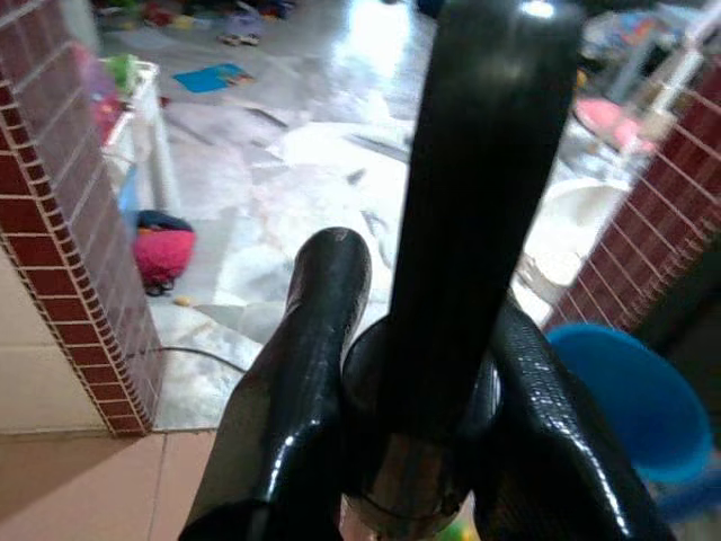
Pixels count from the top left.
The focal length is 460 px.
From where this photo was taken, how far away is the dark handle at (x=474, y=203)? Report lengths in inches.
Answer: 2.1
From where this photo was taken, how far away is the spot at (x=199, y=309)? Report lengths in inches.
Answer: 40.3
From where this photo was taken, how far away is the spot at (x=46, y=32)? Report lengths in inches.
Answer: 18.1
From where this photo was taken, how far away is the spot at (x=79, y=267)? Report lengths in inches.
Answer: 20.9
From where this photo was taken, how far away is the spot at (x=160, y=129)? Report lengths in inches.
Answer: 41.4
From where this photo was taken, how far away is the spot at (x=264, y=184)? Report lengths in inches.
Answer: 54.6
